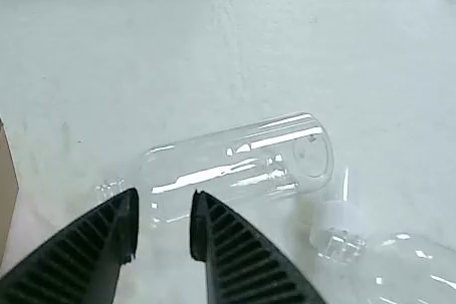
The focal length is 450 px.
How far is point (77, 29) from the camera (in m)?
0.314
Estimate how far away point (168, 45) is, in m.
0.308
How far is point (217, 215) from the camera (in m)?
0.128
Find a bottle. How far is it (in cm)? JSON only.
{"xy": [275, 157], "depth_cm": 25.2}
